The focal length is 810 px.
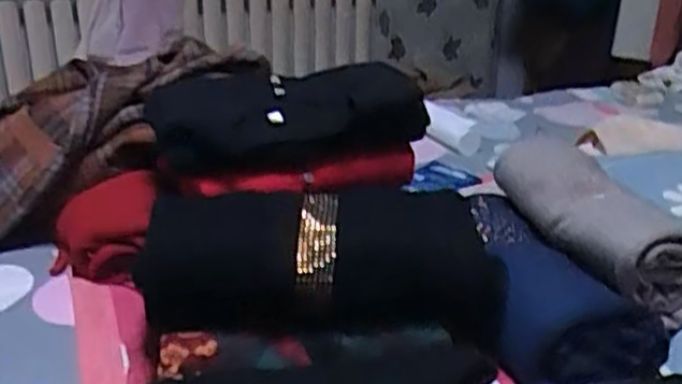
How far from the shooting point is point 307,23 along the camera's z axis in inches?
92.05

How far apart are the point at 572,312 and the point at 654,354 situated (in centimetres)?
8.4

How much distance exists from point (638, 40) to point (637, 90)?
1.545 feet

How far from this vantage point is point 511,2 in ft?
7.305

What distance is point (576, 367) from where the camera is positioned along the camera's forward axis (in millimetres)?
704

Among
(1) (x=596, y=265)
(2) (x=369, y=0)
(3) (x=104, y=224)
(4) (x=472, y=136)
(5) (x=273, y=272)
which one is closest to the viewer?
(5) (x=273, y=272)

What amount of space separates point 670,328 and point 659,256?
0.079m

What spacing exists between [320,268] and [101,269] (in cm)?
30.2

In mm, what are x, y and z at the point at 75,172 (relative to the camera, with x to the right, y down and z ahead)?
(-289, -21, 885)

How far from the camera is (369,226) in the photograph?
72.5cm

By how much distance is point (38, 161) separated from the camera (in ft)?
2.888

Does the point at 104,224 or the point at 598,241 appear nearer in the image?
the point at 598,241

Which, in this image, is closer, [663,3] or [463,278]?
[463,278]

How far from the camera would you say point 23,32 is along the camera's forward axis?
1.758m

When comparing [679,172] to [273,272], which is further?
[679,172]

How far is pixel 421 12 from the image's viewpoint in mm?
2175

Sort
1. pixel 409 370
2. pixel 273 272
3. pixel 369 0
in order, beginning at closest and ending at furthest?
1. pixel 409 370
2. pixel 273 272
3. pixel 369 0

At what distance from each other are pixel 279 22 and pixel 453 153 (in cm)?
128.5

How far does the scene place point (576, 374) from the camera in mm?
703

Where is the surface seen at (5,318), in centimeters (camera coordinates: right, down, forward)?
(-33.0, 12.5, 79.6)

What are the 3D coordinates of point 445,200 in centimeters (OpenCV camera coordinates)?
(10.0, 0.8, 77.7)

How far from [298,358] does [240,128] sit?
258mm

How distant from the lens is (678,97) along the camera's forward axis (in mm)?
1496
